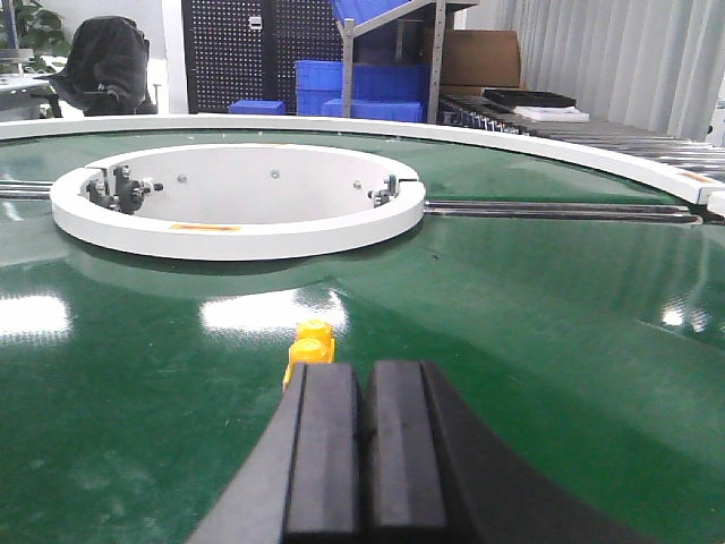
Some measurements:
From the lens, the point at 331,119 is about 5.8 feet away.
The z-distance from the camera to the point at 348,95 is 8.3 feet.
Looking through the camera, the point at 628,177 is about 4.0 feet away.
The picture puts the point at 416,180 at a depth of 3.2 feet.
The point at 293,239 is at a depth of 2.2 feet.
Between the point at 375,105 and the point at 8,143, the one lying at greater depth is the point at 375,105.
